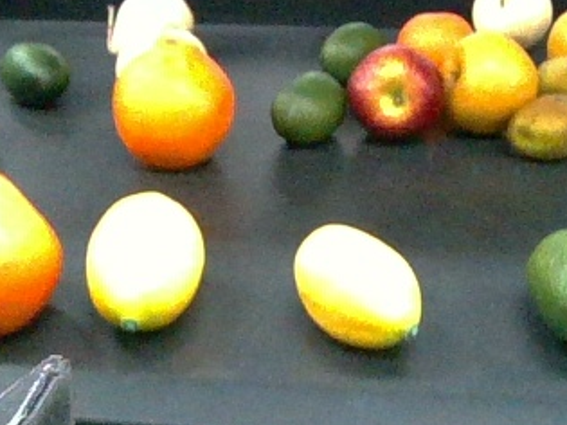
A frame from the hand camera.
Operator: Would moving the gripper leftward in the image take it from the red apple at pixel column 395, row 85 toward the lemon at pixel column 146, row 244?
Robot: Yes.
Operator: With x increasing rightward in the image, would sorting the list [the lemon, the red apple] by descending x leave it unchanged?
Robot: No.
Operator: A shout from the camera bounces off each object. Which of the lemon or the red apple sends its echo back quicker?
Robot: The lemon.
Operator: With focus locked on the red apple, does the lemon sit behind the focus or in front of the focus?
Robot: In front of the focus.
